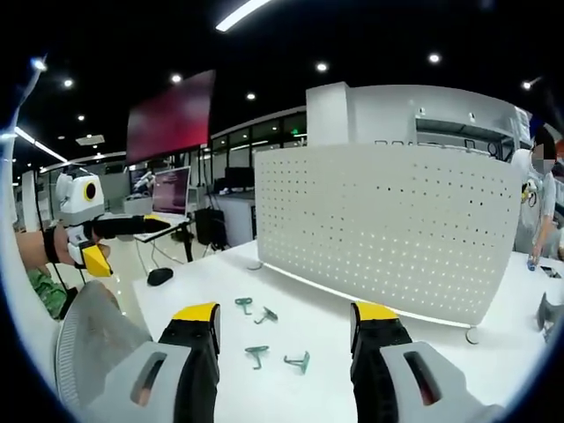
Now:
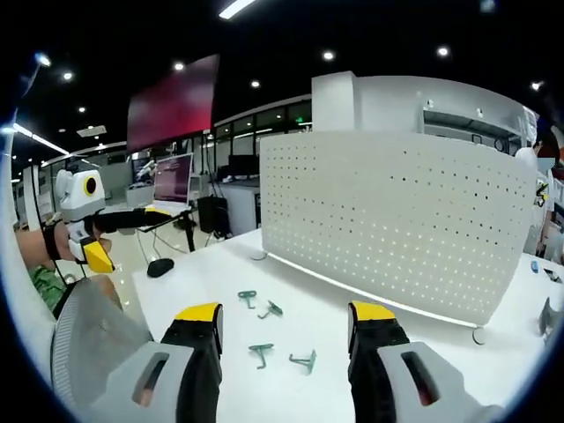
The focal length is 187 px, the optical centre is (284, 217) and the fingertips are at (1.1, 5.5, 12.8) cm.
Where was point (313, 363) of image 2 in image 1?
[307, 364]
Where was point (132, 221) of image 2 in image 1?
[131, 228]
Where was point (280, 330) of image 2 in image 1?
[275, 335]
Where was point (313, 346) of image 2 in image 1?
[306, 348]
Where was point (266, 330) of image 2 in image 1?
[262, 334]
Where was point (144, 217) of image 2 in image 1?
[143, 224]
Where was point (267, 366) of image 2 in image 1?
[262, 367]
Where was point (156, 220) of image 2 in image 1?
[155, 228]
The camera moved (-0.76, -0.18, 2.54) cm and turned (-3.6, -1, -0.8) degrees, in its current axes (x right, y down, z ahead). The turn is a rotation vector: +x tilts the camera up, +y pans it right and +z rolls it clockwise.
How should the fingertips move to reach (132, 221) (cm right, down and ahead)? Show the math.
Same point in image 1: (131, 228)
Lens distortion: too large to triangulate
Estimated depth ~ 21.5 cm
Right of the camera ~ -23.3 cm
Down from the camera ~ 0.6 cm
From the fingertips = (right, down, depth) - fingertips = (-23.3, 0.6, 21.5) - (1.1, 5.5, 12.8) = (-24.4, -4.9, 8.7) cm
Between the fingers? no
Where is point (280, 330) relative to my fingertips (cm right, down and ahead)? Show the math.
Same point in image 1: (275, 335)
Lens distortion: too large to triangulate
Estimated depth ~ 30.6 cm
Right of the camera ~ -0.8 cm
Down from the camera ~ 21.4 cm
From the fingertips = (right, down, depth) - fingertips = (-0.8, 21.4, 30.6) - (1.1, 5.5, 12.8) = (-1.9, 15.9, 17.8) cm
Between the fingers? no
